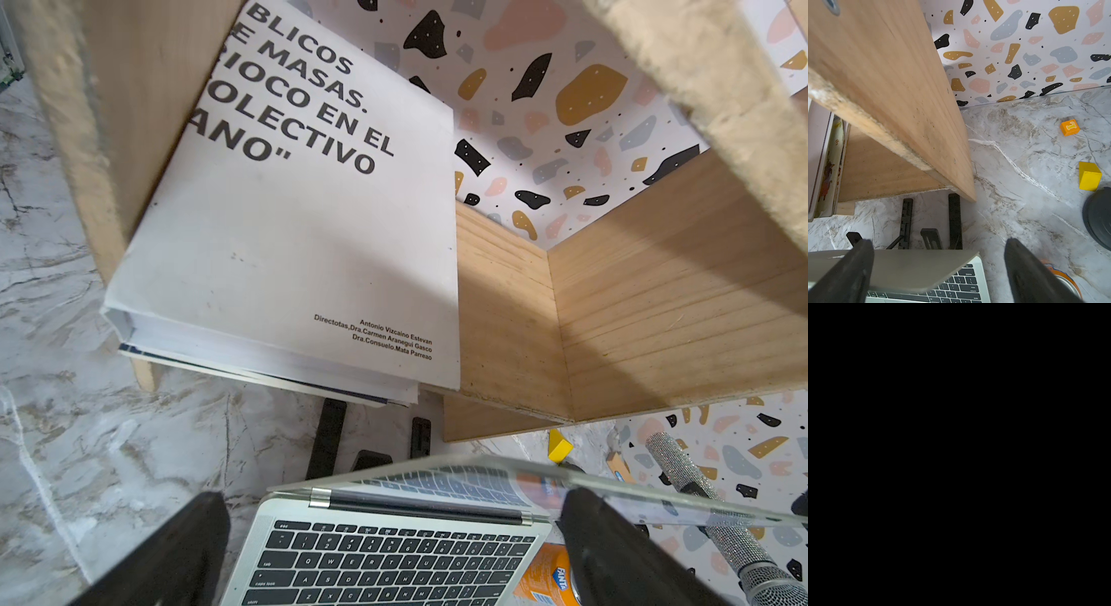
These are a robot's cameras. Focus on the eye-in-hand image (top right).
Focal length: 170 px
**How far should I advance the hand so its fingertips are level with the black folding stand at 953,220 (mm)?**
Around 240 mm

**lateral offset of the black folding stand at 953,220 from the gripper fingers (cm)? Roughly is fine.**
Right 3 cm

